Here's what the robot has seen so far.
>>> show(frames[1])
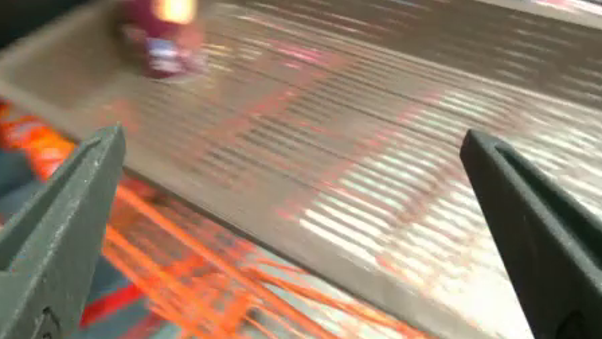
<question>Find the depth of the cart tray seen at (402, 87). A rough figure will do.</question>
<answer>48 cm</answer>
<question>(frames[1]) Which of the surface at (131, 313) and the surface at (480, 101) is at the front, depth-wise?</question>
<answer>The surface at (480, 101)</answer>
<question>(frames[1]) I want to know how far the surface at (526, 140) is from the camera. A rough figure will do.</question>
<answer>43 cm</answer>
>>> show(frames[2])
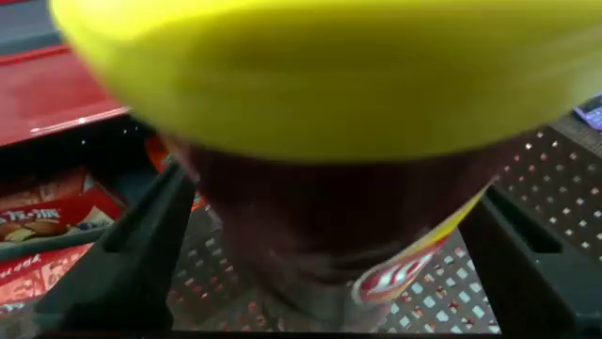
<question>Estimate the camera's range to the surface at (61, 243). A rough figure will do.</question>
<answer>46 cm</answer>
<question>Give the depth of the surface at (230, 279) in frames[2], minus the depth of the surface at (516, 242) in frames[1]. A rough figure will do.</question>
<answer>12 cm</answer>
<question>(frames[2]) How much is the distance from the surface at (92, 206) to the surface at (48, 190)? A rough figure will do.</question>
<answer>6 cm</answer>
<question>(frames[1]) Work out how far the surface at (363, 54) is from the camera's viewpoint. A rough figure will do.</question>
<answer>51 cm</answer>
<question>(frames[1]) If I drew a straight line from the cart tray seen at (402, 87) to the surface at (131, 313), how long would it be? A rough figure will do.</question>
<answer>84 cm</answer>
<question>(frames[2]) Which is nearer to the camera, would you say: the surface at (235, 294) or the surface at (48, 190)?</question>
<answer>The surface at (235, 294)</answer>
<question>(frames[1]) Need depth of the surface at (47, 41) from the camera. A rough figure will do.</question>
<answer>42 cm</answer>
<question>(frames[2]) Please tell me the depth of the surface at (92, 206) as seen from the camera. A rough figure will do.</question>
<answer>48 cm</answer>
